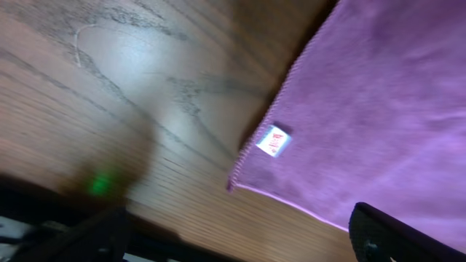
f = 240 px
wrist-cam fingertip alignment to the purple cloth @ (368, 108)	right: 10.0 cm; up: 1.0 cm
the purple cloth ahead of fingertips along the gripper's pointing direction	9.6 cm
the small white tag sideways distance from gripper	right: 2.9 cm
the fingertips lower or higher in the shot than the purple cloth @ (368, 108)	lower
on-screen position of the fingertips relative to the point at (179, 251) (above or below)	above
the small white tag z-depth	18.1 cm
